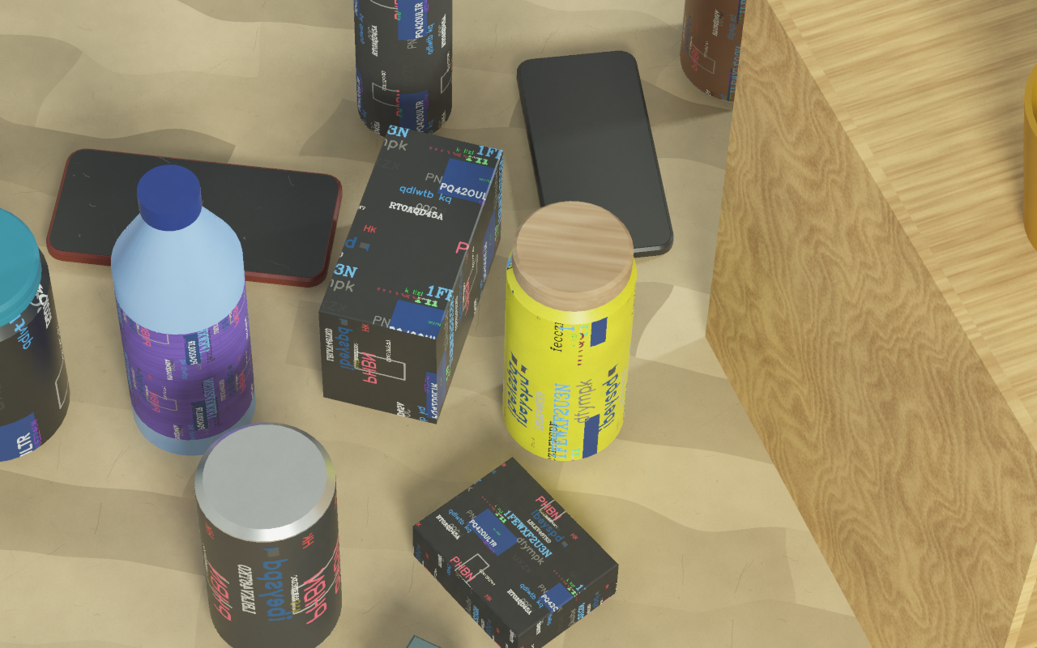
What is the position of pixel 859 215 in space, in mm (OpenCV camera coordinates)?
(151, -48, 1359)

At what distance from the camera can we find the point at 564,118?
5.598 ft

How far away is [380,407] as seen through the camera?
1.60 m

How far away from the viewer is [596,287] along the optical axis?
1.47 m

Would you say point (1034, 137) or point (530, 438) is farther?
point (530, 438)

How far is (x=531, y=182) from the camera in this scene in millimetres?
1690

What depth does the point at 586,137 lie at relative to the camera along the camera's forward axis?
5.574ft

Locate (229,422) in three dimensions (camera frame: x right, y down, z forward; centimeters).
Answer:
(-14.8, 5.0, 157.1)

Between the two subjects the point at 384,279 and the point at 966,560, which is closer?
the point at 966,560

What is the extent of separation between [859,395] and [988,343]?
0.514 ft

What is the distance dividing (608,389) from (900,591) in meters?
0.18

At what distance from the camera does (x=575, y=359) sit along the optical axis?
1503 millimetres

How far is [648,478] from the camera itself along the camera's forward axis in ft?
5.19

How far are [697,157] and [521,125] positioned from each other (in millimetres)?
100

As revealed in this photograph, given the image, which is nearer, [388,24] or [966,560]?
[966,560]

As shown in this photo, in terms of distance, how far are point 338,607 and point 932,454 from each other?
1.062 feet

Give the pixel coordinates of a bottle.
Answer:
(183,317)

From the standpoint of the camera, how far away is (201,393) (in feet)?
5.04
